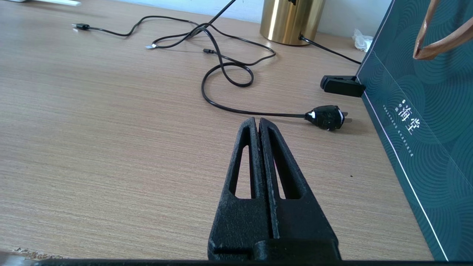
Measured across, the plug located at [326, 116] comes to 0.032 m.
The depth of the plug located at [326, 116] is 0.307 m.
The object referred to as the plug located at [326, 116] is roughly 0.051 m long.
